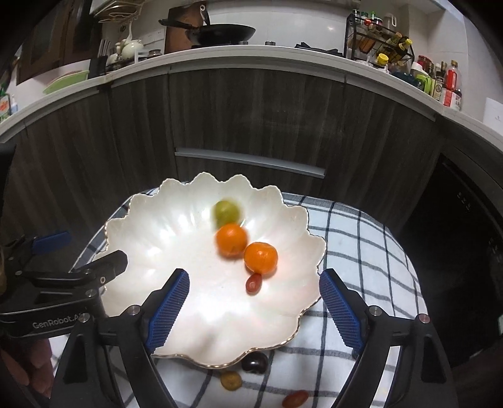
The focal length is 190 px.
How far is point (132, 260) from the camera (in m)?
0.227
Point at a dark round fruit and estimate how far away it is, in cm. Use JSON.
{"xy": [255, 363], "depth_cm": 15.4}
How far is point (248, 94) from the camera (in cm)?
52.3
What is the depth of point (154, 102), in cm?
58.6
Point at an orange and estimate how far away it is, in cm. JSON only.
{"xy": [261, 255], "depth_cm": 23.4}
